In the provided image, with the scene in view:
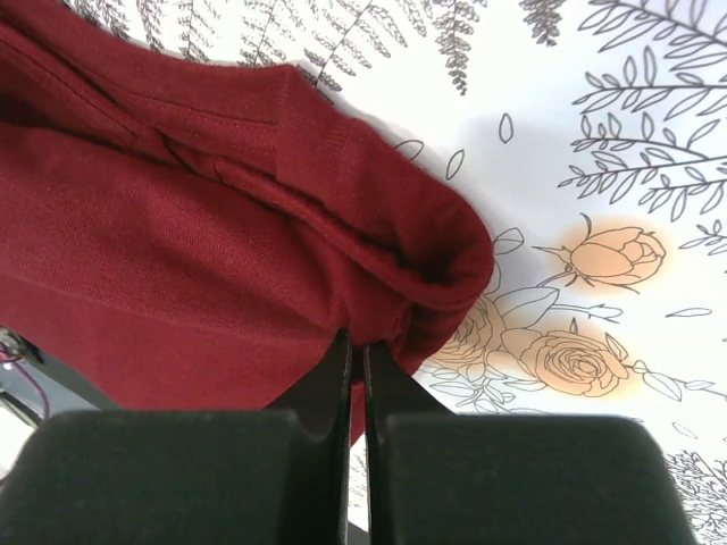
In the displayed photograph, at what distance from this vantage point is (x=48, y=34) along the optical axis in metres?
0.14

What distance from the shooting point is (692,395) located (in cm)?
11.7

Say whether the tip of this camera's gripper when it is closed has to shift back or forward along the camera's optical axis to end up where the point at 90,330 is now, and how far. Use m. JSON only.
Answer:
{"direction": "forward", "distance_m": 0.055}

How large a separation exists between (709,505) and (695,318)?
0.08m

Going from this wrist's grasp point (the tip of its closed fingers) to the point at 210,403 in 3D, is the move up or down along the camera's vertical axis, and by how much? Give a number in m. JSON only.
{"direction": "down", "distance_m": 0.034}

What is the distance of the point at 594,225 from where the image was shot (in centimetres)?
10.1

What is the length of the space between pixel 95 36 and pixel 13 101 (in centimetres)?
5.3

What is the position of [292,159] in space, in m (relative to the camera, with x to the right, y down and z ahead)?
(-0.019, -0.032, 0.120)

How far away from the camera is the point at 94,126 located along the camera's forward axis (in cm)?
14.9

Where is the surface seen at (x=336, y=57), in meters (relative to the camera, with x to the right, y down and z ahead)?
(-0.006, -0.052, 0.105)

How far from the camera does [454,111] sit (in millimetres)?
100

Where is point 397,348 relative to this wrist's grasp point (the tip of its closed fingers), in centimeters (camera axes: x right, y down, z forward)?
(1.1, 0.2, -1.3)

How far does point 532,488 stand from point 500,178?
0.282 ft

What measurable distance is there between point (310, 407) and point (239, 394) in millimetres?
107

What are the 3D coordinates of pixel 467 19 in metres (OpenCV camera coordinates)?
(0.021, -0.051, 0.088)

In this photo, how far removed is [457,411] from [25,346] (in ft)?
1.58

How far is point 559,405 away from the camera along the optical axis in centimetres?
14.3

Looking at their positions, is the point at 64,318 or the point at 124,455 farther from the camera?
the point at 64,318

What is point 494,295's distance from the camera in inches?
5.00

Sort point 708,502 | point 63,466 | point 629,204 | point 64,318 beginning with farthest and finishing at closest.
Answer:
point 64,318
point 708,502
point 629,204
point 63,466

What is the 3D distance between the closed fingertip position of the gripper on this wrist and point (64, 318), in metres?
0.15

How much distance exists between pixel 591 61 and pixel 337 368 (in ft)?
0.27

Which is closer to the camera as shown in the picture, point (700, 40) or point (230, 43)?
point (700, 40)

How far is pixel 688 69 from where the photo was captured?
3.01 inches

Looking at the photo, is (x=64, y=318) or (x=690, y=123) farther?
(x=64, y=318)

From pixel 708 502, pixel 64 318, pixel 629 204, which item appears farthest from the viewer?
pixel 64 318

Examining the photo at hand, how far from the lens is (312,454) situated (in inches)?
1.71
